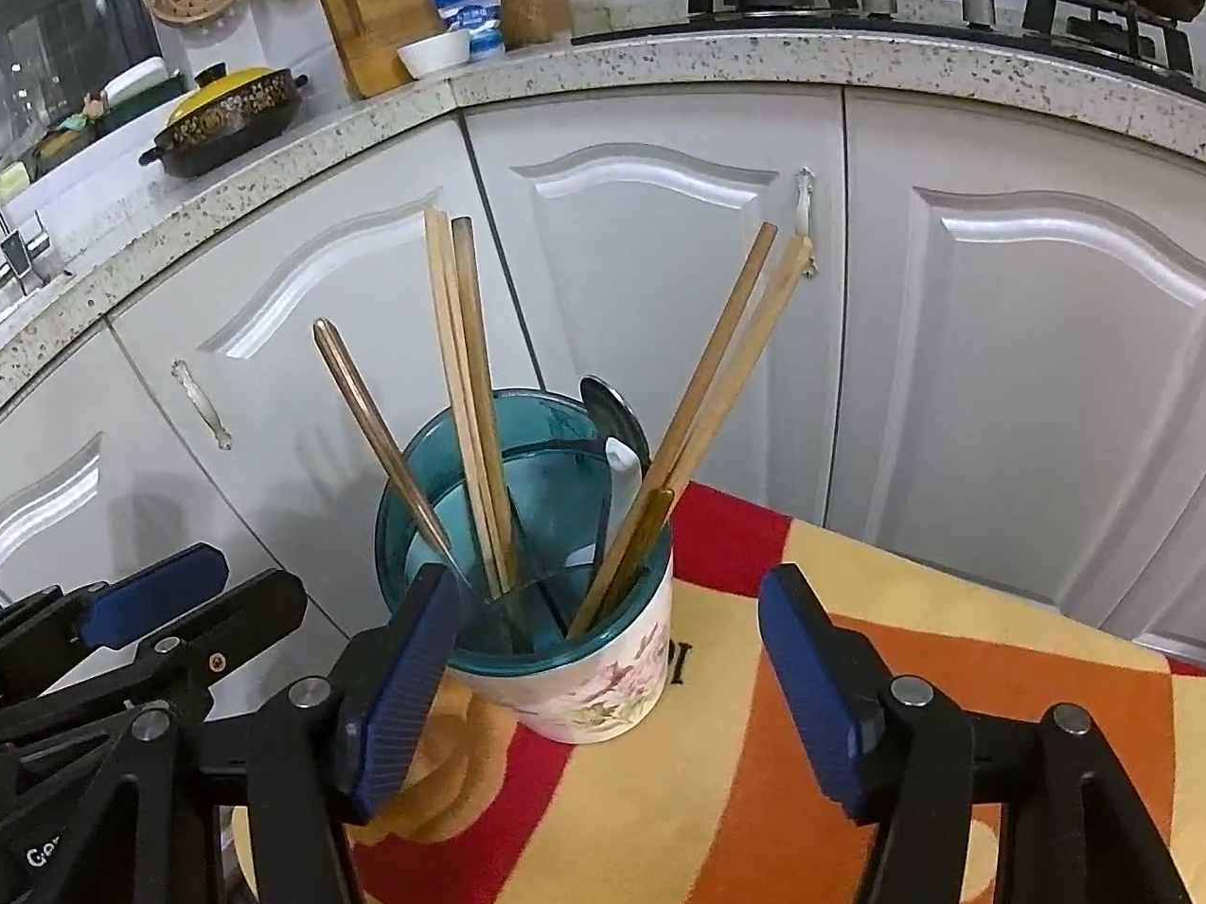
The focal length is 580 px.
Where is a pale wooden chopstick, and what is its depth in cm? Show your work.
Pixel: (476, 347)
Endpoints: (457, 217), (508, 588)
Size in the image = sqrt((508 - 457)**2 + (588 - 217)**2) = 374 px
True size ~ 17.1 cm
Distance from the camera = focal length * true size / size in the image = 580 * 17.1 / 374 = 26.5 cm
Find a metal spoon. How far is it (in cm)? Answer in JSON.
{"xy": [612, 416], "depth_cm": 21.2}
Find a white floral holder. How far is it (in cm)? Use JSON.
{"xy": [592, 698], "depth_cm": 21.7}
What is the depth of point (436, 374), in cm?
72.6
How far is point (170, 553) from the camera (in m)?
0.466
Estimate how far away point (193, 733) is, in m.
0.068
